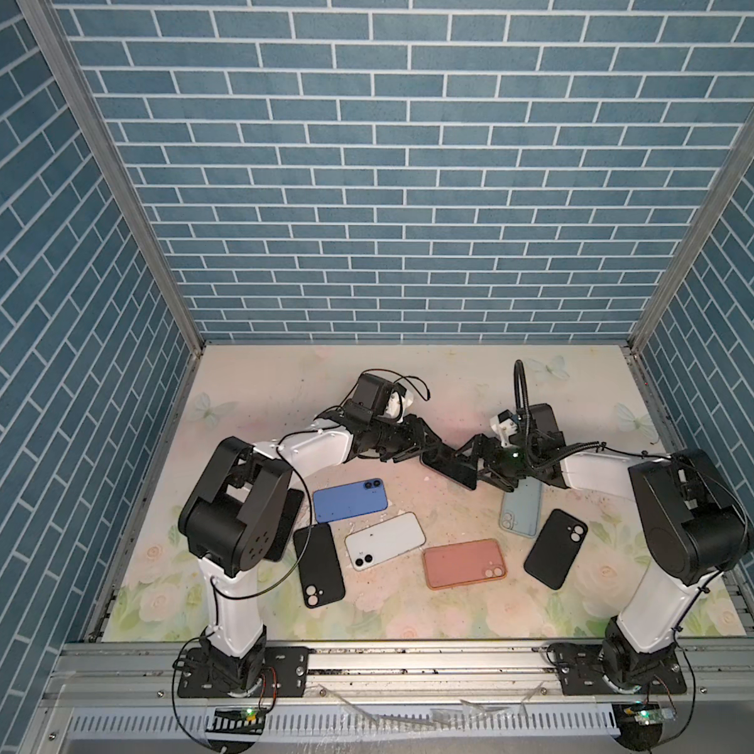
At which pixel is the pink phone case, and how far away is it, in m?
(458, 563), 0.871 m
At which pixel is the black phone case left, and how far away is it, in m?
(320, 568), 0.859 m
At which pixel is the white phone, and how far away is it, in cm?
(395, 535), 90.2 cm
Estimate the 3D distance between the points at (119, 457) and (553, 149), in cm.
104.7
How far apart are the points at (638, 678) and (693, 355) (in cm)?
69.3
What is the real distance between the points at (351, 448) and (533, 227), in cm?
64.7
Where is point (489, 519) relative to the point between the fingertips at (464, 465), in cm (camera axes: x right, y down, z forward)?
4.6, 10.2, -3.3
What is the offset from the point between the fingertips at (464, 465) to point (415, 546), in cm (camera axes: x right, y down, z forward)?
-10.4, 14.2, -7.3
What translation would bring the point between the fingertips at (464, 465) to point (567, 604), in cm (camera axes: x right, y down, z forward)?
16.6, 22.3, -13.8
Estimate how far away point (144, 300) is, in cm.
103.8
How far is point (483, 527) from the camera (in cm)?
91.7
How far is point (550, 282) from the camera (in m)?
1.121
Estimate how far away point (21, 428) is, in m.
0.687
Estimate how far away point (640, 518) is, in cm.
54.0
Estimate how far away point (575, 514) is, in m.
0.935
